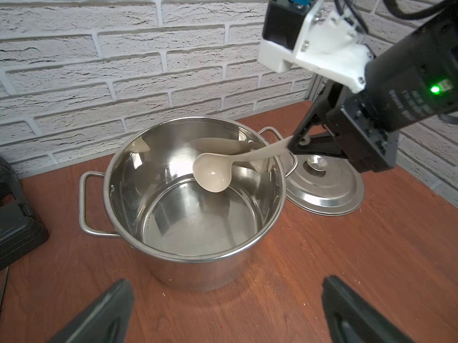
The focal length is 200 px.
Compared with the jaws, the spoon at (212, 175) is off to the left.
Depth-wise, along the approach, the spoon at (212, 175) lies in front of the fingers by 0.31 m.
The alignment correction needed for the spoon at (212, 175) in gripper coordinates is 0.04 m left and 0.11 m down.
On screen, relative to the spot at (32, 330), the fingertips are higher.
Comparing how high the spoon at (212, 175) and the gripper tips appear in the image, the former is higher.
